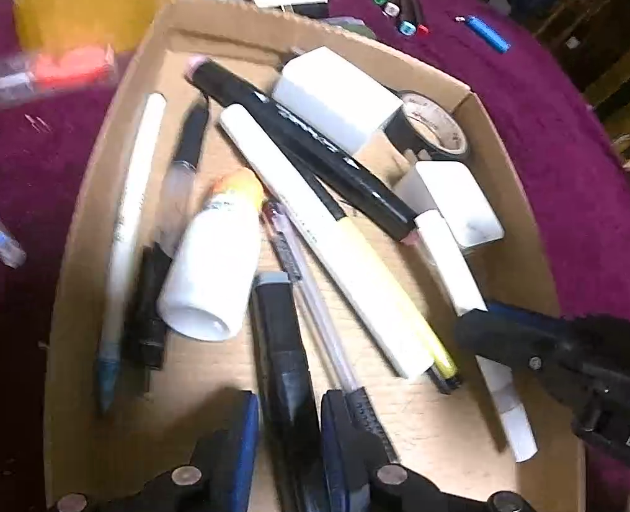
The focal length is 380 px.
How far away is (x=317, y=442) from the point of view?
0.113 meters

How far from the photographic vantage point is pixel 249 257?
128mm

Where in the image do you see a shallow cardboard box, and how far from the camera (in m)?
[423,419], 0.147 m

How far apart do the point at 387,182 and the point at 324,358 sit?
105 mm

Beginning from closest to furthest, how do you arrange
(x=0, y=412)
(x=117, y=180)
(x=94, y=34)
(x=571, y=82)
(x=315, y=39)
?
(x=0, y=412) < (x=117, y=180) < (x=94, y=34) < (x=315, y=39) < (x=571, y=82)

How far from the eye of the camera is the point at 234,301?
11.7 centimetres

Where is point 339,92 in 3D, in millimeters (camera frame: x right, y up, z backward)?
(13, 84, -184)

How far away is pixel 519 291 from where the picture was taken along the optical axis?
18.8 centimetres

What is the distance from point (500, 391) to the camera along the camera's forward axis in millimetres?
149

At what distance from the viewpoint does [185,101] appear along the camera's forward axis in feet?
0.578

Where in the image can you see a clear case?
(38,74)

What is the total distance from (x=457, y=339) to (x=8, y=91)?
0.253 metres

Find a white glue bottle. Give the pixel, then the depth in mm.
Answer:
[211, 264], 116 mm

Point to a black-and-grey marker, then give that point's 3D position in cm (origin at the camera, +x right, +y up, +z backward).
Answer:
(293, 430), at (-0.6, -5.5, -11.2)

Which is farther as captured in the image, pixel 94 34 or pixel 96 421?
pixel 94 34

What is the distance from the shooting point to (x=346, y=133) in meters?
0.186

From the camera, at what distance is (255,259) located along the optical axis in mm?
133

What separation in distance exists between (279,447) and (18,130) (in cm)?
18.6

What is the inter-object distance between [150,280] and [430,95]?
21.2 cm

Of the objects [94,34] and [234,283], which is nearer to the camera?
[234,283]

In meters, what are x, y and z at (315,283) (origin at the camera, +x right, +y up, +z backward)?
(0.000, -0.011, -0.149)
